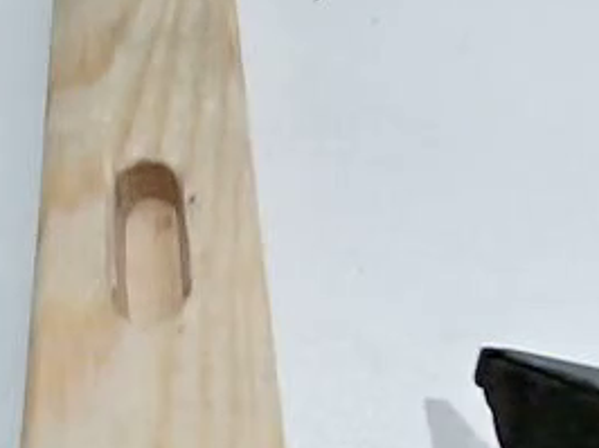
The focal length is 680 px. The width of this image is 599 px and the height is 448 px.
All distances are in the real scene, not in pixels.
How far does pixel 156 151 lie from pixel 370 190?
50 mm

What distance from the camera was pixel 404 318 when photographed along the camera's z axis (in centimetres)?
12.6

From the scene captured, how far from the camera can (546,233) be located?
13.8cm

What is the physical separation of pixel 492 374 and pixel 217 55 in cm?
6.6

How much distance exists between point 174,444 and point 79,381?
0.01 meters

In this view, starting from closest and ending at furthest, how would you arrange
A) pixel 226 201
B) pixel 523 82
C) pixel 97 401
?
pixel 97 401 < pixel 226 201 < pixel 523 82

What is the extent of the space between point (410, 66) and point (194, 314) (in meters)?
0.09

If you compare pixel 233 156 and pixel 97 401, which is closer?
pixel 97 401

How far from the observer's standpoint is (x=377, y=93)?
0.15m

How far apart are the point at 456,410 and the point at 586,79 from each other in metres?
0.08

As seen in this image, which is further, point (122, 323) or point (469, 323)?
point (469, 323)

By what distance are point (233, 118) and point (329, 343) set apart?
0.140ft

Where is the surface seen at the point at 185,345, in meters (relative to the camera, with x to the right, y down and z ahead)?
(-0.015, 0.016, 0.088)

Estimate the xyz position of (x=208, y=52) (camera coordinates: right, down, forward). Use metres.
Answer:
(-0.016, -0.028, 0.118)

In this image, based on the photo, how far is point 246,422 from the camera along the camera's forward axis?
0.08 meters

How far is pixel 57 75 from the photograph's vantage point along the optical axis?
112mm

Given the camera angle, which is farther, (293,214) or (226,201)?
(293,214)

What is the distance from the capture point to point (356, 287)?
0.13 m

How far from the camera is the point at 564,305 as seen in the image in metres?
0.13

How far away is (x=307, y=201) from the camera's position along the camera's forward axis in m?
0.14

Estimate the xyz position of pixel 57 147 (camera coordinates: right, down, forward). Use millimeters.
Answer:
(-38, -12, 105)

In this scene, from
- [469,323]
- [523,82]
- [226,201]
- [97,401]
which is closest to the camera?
[97,401]

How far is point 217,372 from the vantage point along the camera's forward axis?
87 mm
